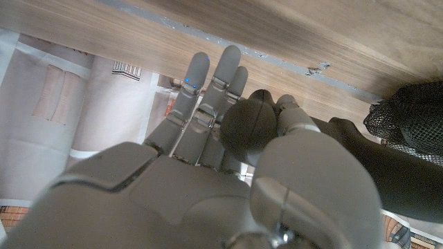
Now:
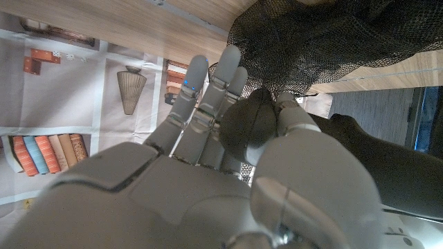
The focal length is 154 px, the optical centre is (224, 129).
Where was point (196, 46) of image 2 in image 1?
[312, 101]
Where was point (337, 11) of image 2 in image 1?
out of view
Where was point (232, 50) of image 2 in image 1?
moved
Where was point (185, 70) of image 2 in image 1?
hidden
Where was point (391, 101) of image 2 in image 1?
out of view
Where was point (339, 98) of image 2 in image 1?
out of view
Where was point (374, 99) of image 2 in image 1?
out of view
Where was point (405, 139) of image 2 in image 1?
out of view
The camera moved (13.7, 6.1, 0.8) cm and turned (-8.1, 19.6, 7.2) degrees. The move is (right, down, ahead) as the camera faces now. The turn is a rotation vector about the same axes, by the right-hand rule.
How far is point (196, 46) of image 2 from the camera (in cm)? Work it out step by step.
Same point in image 1: (312, 101)
Lens distortion: small, but non-square pixels can throw off triangulation
Depth ~ 39.4 cm
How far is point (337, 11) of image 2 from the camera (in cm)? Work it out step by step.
Same point in image 1: out of view, so can't triangulate
Depth ~ 21.1 cm
